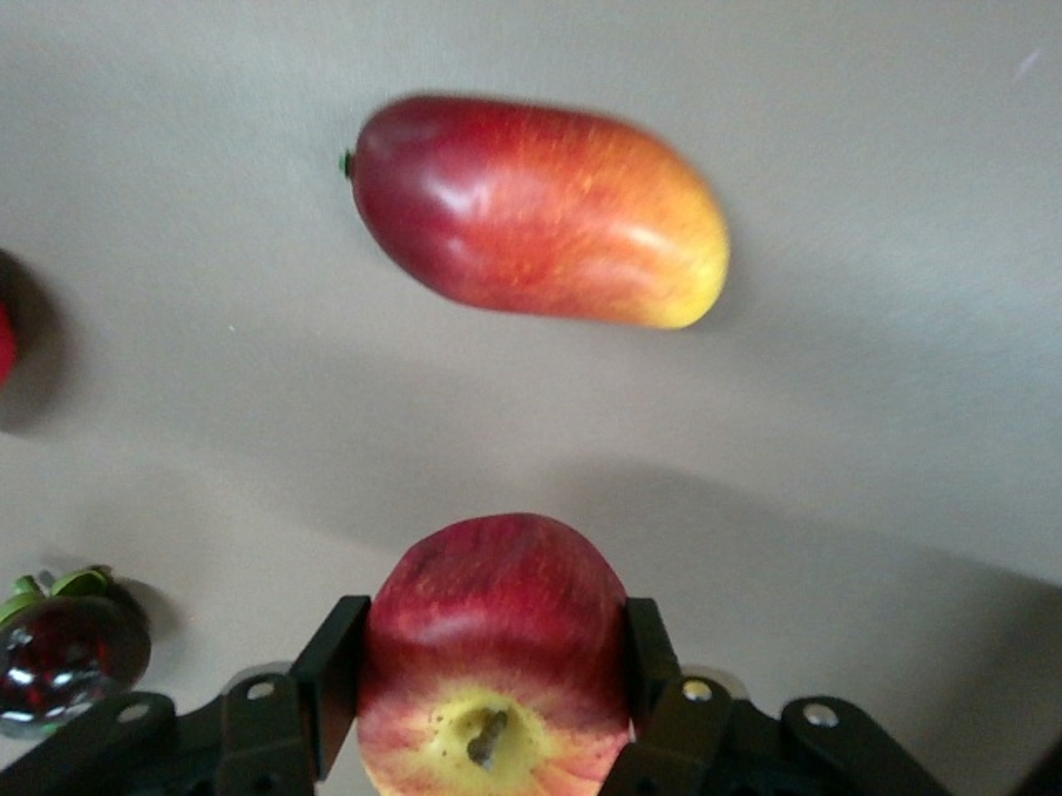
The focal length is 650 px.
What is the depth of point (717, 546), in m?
0.261
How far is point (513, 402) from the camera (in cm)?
25.3
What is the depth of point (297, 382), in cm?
25.9
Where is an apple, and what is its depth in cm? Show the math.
Location: (492, 695)
Endpoints: (364, 654), (623, 654)
Apparent span = 623 - 364 = 259 px
Physical span ≈ 5.7 cm
Distance from the camera = focal length × physical span / apparent span = 650 × 5.7 / 259 = 14.3 cm
